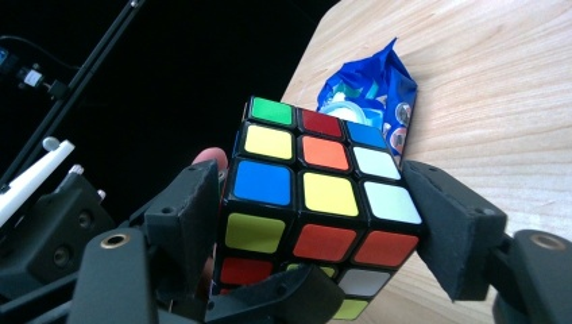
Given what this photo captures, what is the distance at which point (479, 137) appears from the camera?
0.194 meters

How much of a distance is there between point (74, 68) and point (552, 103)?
112.2 cm

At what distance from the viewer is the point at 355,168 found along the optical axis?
0.092m

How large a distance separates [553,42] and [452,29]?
9.7 centimetres

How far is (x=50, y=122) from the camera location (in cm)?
87.0

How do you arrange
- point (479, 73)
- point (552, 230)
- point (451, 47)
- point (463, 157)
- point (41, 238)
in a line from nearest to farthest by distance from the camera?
1. point (41, 238)
2. point (552, 230)
3. point (463, 157)
4. point (479, 73)
5. point (451, 47)

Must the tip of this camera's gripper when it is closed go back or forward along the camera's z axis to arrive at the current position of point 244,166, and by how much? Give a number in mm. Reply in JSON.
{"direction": "back", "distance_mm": 32}

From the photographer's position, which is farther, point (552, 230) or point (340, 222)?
point (552, 230)

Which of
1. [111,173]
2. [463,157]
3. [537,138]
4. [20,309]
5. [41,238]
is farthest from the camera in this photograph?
[111,173]

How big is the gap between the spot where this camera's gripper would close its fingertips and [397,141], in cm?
14.2

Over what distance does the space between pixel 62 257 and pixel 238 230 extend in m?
0.083

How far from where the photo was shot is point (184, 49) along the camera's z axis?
104.2 centimetres

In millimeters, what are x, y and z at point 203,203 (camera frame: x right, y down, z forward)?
(-22, 11, 79)

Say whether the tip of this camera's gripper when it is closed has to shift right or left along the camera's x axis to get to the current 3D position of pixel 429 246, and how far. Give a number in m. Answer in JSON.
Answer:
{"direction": "right", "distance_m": 0.031}

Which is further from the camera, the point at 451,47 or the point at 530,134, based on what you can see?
the point at 451,47

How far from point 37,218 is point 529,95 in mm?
265

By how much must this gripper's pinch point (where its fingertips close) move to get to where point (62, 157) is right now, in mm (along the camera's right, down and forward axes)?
(-102, -8, 10)

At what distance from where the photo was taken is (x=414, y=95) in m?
0.256

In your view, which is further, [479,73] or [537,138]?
[479,73]

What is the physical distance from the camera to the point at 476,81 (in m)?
0.217

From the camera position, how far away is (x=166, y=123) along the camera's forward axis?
100.6 centimetres

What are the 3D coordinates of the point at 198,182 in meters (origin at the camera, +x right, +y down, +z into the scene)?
(-0.023, 0.006, 0.079)

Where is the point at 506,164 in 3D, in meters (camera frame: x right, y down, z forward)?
(0.131, 0.001, 0.172)

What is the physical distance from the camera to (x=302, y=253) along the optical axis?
80mm

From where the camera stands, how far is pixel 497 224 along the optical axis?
0.212 ft

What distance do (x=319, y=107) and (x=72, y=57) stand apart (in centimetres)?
93.7

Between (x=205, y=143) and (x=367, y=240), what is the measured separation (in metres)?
1.036
